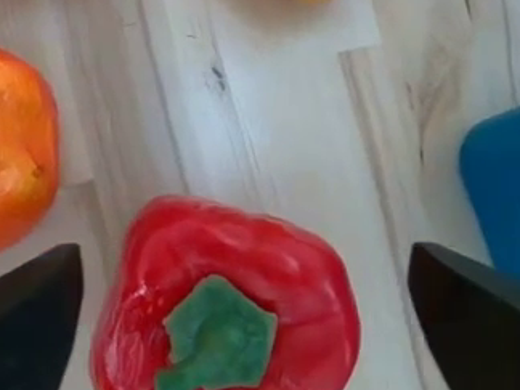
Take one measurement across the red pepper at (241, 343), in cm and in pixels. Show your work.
Real span ≈ 6.5 cm
Opposite edges: (107, 299), (346, 379)
Span in pixels = √((346 - 107)² + (379 - 299)²) = 252 px
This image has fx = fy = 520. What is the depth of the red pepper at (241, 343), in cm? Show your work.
Distance = focal length × real span / span in pixels = 520 × 6.5 / 252 = 13.4 cm
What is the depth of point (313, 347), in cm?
13.1
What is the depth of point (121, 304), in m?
0.135
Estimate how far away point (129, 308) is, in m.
0.134
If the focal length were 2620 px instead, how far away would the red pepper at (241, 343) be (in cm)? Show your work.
Distance = focal length × real span / span in pixels = 2620 × 6.5 / 252 = 67.6 cm
